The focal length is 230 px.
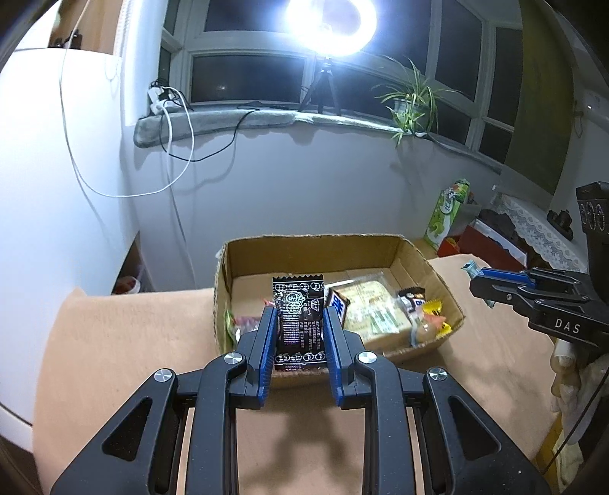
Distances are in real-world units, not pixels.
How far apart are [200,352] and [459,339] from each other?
0.33 metres

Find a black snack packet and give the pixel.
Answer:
(298, 316)

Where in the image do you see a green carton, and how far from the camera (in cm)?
(447, 213), 80.8 cm

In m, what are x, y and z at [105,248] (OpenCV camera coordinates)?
(-0.432, -0.010, 0.388)

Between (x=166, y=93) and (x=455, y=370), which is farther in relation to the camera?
(x=166, y=93)

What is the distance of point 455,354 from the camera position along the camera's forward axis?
237mm

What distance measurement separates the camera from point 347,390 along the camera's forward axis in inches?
2.55

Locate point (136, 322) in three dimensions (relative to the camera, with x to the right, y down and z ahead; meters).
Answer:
(-0.200, 0.085, 0.226)

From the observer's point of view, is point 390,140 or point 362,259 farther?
point 390,140

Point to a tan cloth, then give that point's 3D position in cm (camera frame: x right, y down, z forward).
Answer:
(125,335), at (-20.6, 9.9, 20.8)

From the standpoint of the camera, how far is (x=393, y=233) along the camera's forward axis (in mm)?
884

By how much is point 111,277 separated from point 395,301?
22.22 inches

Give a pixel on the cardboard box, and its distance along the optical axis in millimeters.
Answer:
(316, 247), 307 millimeters

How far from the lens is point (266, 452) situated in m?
0.14

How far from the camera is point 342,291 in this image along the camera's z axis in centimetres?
25.0

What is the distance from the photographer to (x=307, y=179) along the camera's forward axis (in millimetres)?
656

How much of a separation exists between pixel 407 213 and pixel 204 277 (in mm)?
799

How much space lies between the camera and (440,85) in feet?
3.87

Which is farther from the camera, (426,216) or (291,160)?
(426,216)

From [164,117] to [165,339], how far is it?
1.724 ft

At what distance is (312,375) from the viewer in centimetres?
16.3

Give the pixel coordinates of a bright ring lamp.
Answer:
(327, 23)
